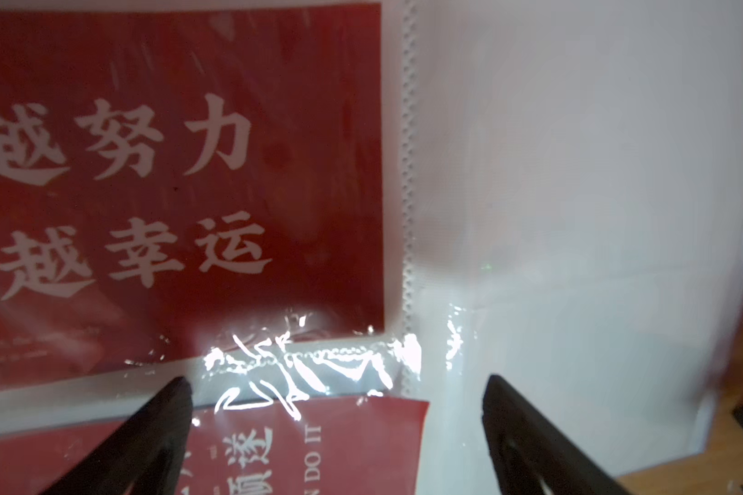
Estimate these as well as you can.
Straight-line range from the fingertips to the red card at column 348, row 452: seventy-one millimetres.
